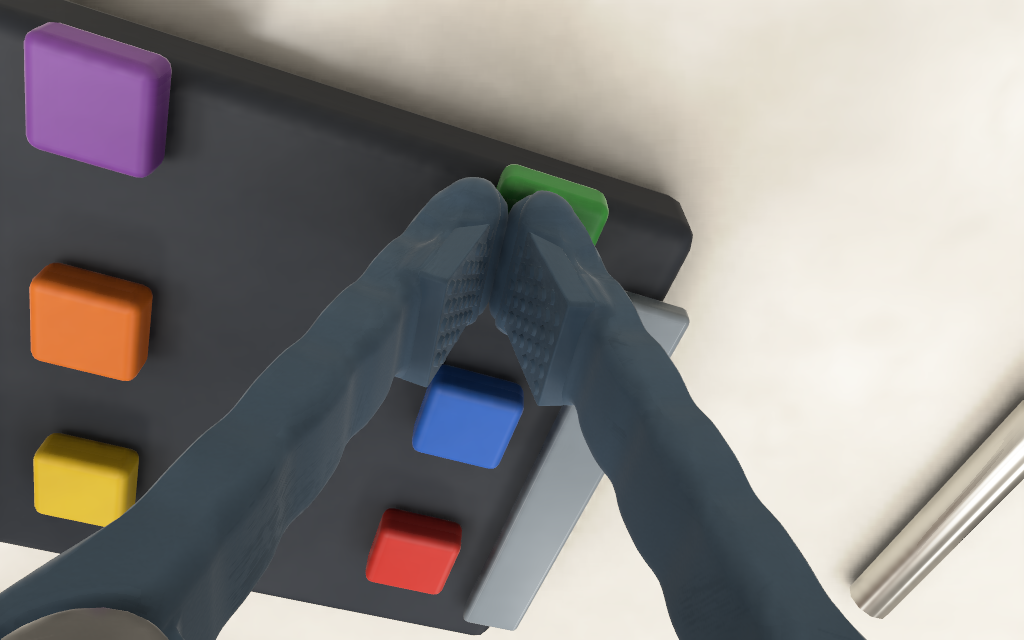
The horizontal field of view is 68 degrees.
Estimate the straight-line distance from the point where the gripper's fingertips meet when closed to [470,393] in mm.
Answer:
44

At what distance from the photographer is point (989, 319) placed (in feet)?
0.753

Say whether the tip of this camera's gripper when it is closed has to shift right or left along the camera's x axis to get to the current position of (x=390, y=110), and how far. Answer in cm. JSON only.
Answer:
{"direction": "left", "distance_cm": 2.7}

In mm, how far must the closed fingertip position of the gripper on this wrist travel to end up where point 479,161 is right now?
21

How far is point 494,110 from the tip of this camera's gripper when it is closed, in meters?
0.040

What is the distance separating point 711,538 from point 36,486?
202 millimetres

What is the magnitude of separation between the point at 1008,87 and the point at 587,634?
249mm

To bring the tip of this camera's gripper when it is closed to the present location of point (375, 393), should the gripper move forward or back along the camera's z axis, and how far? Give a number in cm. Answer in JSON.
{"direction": "back", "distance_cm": 4.8}

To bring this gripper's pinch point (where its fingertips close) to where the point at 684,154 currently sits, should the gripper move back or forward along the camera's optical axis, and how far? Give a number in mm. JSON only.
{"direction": "forward", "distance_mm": 24}

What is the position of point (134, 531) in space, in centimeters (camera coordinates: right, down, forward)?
(-4.1, 2.3, 8.1)

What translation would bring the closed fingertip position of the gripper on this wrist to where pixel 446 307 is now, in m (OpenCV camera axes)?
(-0.009, 0.015, -0.037)

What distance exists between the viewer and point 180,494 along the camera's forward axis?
86mm

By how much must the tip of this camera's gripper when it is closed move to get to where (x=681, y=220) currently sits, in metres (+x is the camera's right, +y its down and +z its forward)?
(0.046, -0.007, 0.013)

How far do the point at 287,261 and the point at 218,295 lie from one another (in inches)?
0.86

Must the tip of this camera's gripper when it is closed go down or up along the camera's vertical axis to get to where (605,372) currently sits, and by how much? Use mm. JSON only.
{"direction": "down", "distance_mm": 27}

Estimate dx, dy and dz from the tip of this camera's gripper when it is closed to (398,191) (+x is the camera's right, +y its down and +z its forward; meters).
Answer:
(-0.024, -0.013, 0.003)

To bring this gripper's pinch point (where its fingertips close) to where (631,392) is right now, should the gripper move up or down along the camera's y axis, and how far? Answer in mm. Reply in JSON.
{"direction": "down", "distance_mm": 30}

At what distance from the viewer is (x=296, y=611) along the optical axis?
0.310 metres

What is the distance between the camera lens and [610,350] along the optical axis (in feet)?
0.432

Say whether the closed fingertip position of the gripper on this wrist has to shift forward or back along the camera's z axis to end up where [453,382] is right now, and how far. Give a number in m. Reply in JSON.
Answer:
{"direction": "forward", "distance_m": 0.024}
